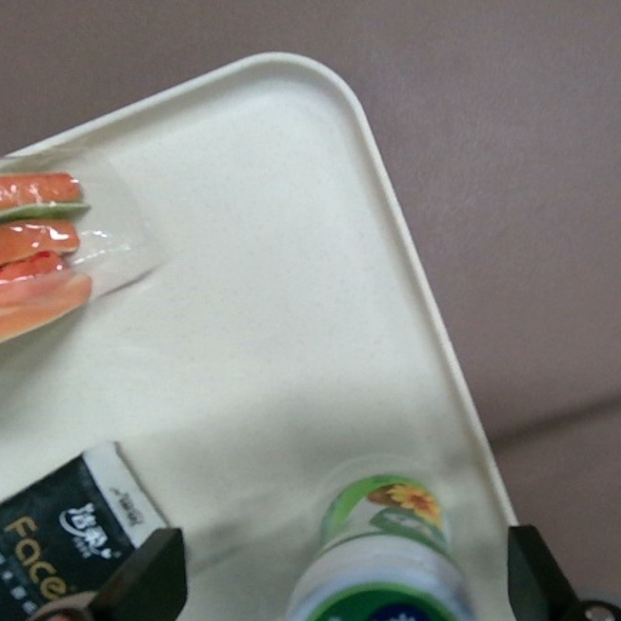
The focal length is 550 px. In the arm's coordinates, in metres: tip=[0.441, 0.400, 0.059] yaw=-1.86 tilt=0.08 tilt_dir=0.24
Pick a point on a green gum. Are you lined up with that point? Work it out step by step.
Green gum: pixel (387, 601)
Spot straight below the gripper: (351, 532)
Offset right in the image ≈ 0.010 m
Offset up in the image ≈ -0.010 m
Image right, in the arm's axes = (cos(yaw), sin(yaw)) = (cos(-1.86), sin(-1.86)) = (-0.285, -0.958)
Image up, in the arm's axes = (-sin(yaw), cos(yaw)) = (0.958, -0.285)
Move = offset right × image right + offset up × image up = 0.010 × (-0.285, -0.958) + (-0.010) × (0.958, -0.285) = (-0.012, -0.007) m
New position = tip + move = (0.441, 0.400) + (-0.012, -0.007) = (0.429, 0.393) m
Length of the move = √((-0.012)² + (-0.007)²) = 0.014 m
Lined up (within 0.02 m)? 0.014 < 0.02, so yes
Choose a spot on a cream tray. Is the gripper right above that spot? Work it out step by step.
Cream tray: pixel (280, 284)
Spot straight below the gripper: (351, 532)
Offset right in the image ≈ -0.033 m
Offset up in the image ≈ 0.074 m
Image right, in the arm's axes = (cos(yaw), sin(yaw)) = (cos(-1.86), sin(-1.86)) = (-0.285, -0.958)
Image up, in the arm's axes = (-sin(yaw), cos(yaw)) = (0.958, -0.285)
Move = offset right × image right + offset up × image up = -0.033 × (-0.285, -0.958) + 0.074 × (0.958, -0.285) = (0.080, 0.011) m
New position = tip + move = (0.441, 0.400) + (0.080, 0.011) = (0.521, 0.411) m
Length of the move = √(0.080² + 0.011²) = 0.081 m
Lined up (within 0.02 m)? 0.081 ≥ 0.02, so no
